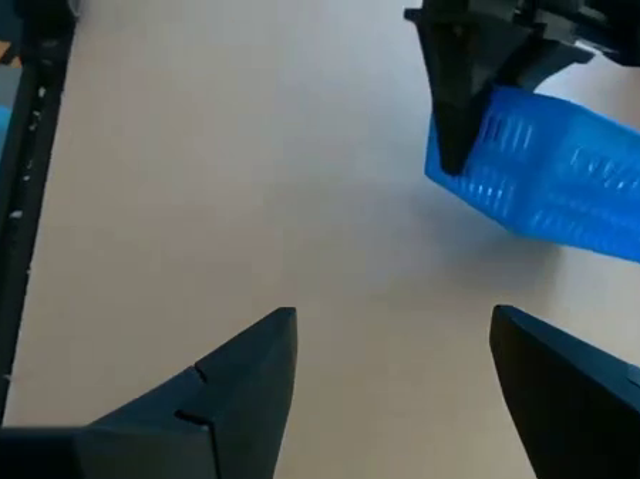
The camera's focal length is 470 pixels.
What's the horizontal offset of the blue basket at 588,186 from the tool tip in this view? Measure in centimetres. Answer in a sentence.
The TCP must translate sideways to align with the blue basket at 588,186, by 9.1 cm to the right.
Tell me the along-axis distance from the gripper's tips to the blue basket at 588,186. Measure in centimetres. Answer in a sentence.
Moving straight along its axis, the tool tip reaches the level of the blue basket at 588,186 after 11.3 cm.
